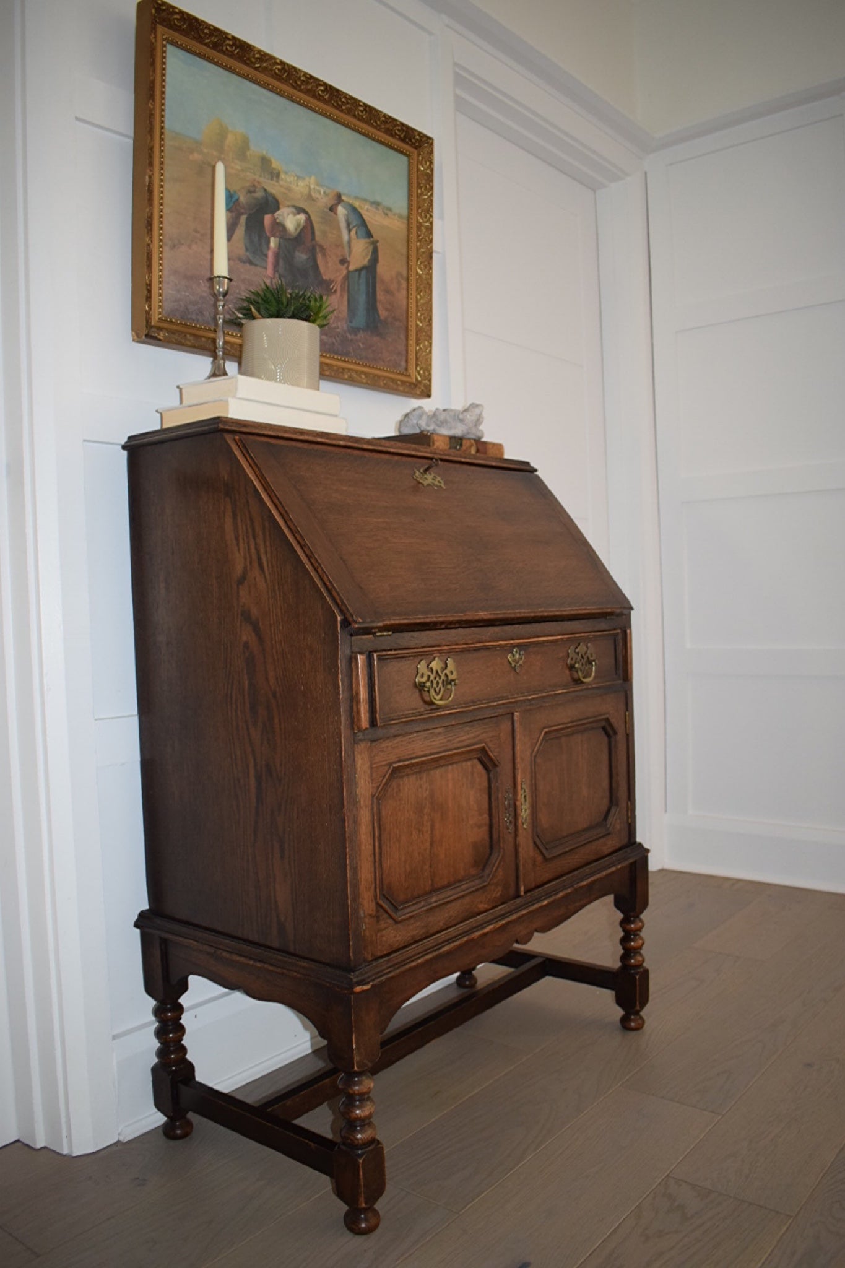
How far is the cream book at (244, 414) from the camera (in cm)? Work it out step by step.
Edges: (159, 413), (343, 419)
True span ≈ 31.4 cm
Span in the image = √((343 - 159)² + (419 - 413)²) = 184 px
Focal length ≈ 1010 px
Depth = focal length × true span / span in the image = 1010 × 31.4 / 184 = 172.4 cm
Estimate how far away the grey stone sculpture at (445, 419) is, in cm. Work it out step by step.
Edges: (398, 422), (483, 422)
True span ≈ 17.7 cm
Span in the image = 483 - 398 = 85 px
Depth = focal length × true span / span in the image = 1010 × 17.7 / 85 = 210.3 cm
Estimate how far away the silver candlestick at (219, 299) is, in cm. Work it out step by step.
Edges: (220, 274), (219, 378)
True span ≈ 18.2 cm
Span in the image = √((220 - 219)² + (378 - 274)²) = 104 px
Depth = focal length × true span / span in the image = 1010 × 18.2 / 104 = 176.8 cm
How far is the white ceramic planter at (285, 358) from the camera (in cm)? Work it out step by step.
Edges: (241, 354), (320, 354)
True span ≈ 14.3 cm
Span in the image = 320 - 241 = 79 px
Depth = focal length × true span / span in the image = 1010 × 14.3 / 79 = 182.8 cm
